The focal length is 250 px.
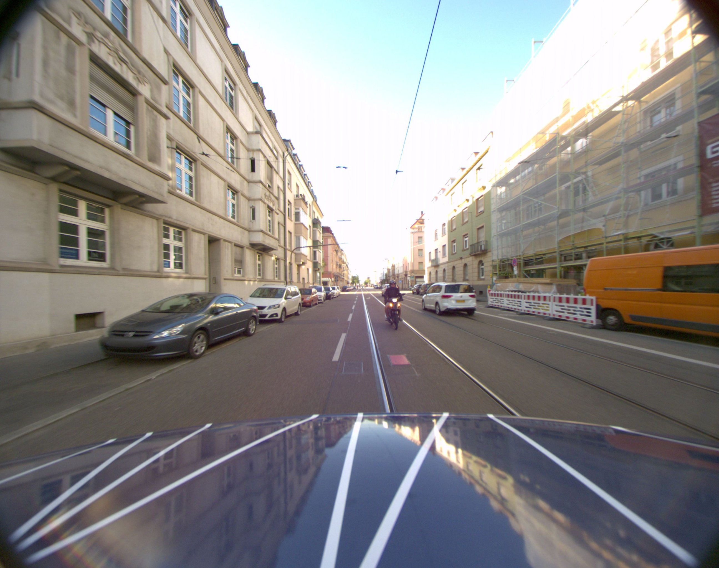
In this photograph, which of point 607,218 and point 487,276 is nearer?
point 607,218

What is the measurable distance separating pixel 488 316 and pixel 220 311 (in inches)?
462

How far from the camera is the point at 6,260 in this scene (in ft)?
17.5

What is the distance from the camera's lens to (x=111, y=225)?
7550 millimetres

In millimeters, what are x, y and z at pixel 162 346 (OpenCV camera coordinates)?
(-3839, 1156, 4883)

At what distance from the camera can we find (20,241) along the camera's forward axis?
5.54 metres

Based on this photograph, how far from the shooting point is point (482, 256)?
1029 inches

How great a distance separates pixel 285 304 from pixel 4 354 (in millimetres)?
7533

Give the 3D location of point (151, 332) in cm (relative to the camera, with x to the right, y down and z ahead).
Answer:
(-417, 91, 501)

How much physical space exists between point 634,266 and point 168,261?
15.8 m

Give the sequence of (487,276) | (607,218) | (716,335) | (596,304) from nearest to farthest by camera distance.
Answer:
(716,335) < (596,304) < (607,218) < (487,276)

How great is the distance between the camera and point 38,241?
584 cm

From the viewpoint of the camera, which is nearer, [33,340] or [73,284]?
[33,340]

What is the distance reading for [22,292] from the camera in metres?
5.56

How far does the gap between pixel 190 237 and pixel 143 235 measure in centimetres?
243

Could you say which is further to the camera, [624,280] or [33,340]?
[624,280]

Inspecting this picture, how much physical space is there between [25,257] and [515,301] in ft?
58.5

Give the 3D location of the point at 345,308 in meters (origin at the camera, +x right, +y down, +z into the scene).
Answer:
(-1.12, 1.57, 18.47)

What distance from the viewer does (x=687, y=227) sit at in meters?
9.73

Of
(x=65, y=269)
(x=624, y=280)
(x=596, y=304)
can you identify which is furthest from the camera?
(x=596, y=304)

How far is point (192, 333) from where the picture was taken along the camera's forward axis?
5.47 m

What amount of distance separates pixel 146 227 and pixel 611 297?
15.6 meters

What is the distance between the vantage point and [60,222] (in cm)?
640
